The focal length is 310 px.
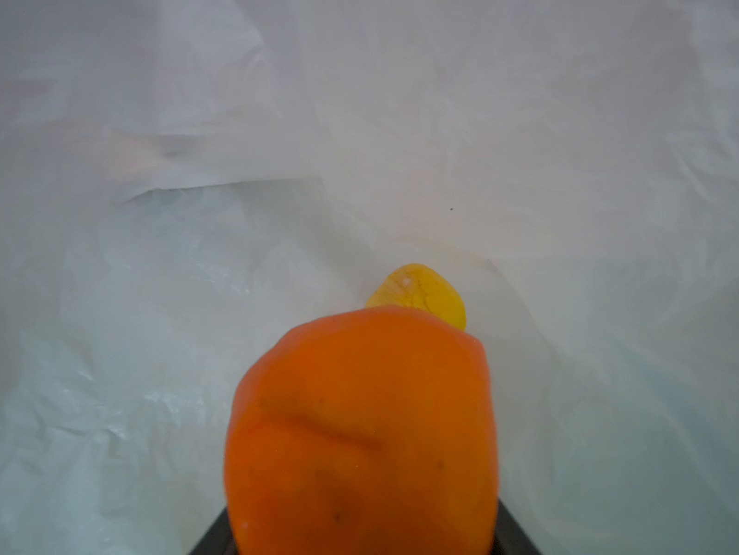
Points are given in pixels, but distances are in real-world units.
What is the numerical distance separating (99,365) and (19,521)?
0.068 m

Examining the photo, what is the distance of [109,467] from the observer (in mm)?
150

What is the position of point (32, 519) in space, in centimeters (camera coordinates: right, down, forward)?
(-15.7, 10.5, 13.7)

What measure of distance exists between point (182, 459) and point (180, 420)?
1.8 cm

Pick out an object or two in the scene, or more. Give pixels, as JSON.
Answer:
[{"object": "orange fruit", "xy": [362, 433]}]

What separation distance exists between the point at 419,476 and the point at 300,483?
0.89 inches

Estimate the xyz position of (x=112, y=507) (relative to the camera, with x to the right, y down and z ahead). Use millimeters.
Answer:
(-124, 103, 143)

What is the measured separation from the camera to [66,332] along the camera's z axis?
0.172 meters

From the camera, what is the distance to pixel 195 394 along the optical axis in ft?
0.561

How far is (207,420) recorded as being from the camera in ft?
0.545

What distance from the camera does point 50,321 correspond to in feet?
0.565

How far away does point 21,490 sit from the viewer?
5.52 inches

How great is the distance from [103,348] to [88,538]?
8.5cm

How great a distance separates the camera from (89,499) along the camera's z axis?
0.472 ft

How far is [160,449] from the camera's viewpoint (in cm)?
15.7
